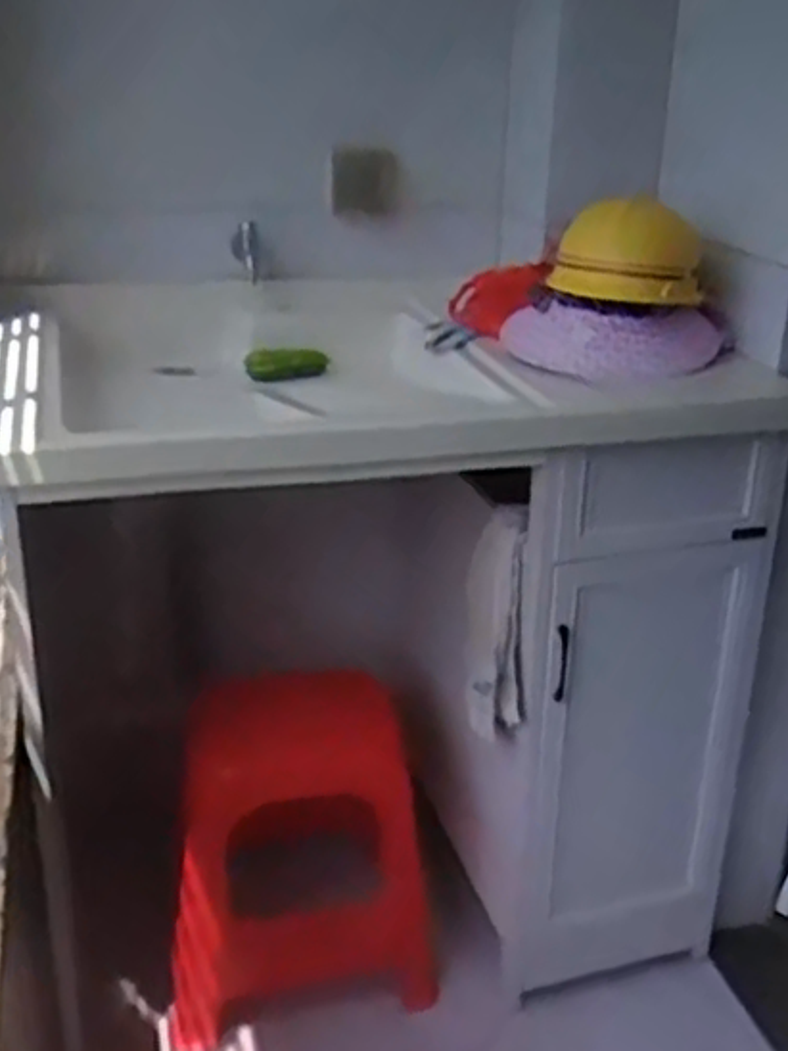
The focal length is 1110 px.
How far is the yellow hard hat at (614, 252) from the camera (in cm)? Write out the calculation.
Edges: (555, 252), (701, 251)
True size ≈ 20.6 cm
Size in the image = √((701 − 555)² + (252 − 251)²) = 146 px
Distance = focal length × true size / size in the image = 1110 × 20.6 / 146 = 156.6 cm
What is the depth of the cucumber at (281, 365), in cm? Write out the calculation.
Edges: (243, 364), (329, 364)
True size ≈ 13.2 cm
Size in the image = 329 − 243 = 86 px
Distance = focal length × true size / size in the image = 1110 × 13.2 / 86 = 170.4 cm
